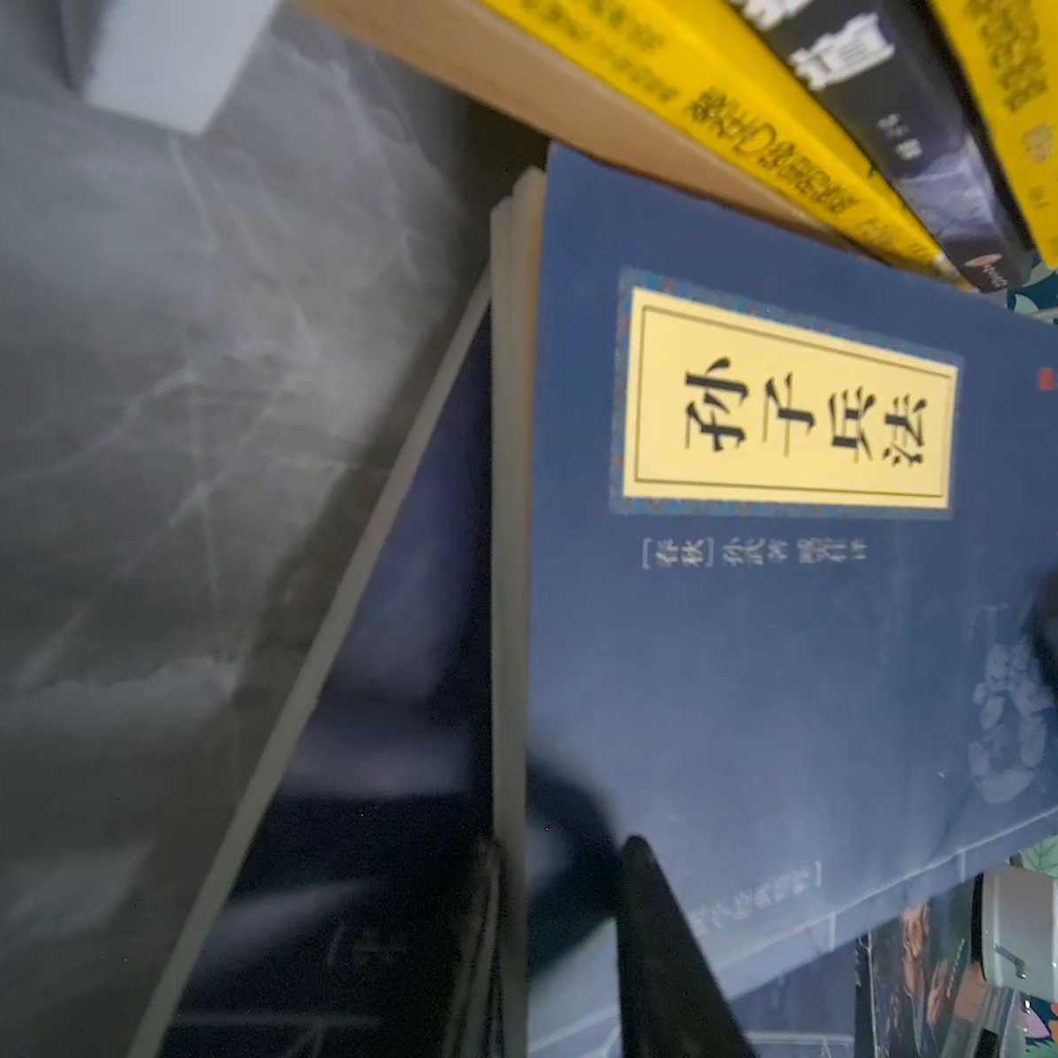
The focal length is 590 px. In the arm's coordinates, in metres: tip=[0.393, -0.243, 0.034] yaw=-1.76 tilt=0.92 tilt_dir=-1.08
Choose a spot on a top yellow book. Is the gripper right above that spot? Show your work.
Top yellow book: at (679, 53)
Where the gripper would land: (554, 877)
Error right in the picture ~ -0.010 m, after correcting for the viewing angle (in raw pixels, the point is right of the landing spot)
Error up in the picture ~ 0.104 m
Picture right, in the arm's axes = (cos(yaw), sin(yaw)) = (cos(-1.76), sin(-1.76)) = (-0.188, -0.982)
Picture up, in the arm's axes = (-sin(yaw), cos(yaw)) = (0.982, -0.188)
Move = error right * picture right + error up * picture up = -0.010 * (-0.188, -0.982) + 0.104 * (0.982, -0.188) = (0.104, -0.010) m
Target = tip + move = (0.393, -0.243) + (0.104, -0.010) = (0.497, -0.253) m
Length of the move = sqrt(0.104**2 + (-0.010)**2) = 0.104 m
Lined up (within 0.02 m)? 0.104 >= 0.02, so no
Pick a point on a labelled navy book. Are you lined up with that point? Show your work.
Labelled navy book: at (868, 53)
Where the gripper would land: (554, 877)
Error right in the picture ~ 0.016 m
Error up in the picture ~ 0.113 m
Picture right, in the arm's axes = (cos(yaw), sin(yaw)) = (cos(-1.76), sin(-1.76)) = (-0.188, -0.982)
Picture up, in the arm's axes = (-sin(yaw), cos(yaw)) = (0.982, -0.188)
Move = error right * picture right + error up * picture up = 0.016 * (-0.188, -0.982) + 0.113 * (0.982, -0.188) = (0.108, -0.037) m
Target = tip + move = (0.393, -0.243) + (0.108, -0.037) = (0.501, -0.280) m
Length of the move = sqrt(0.108**2 + (-0.037)**2) = 0.114 m
Lined up (within 0.02 m)? 0.114 >= 0.02, so no
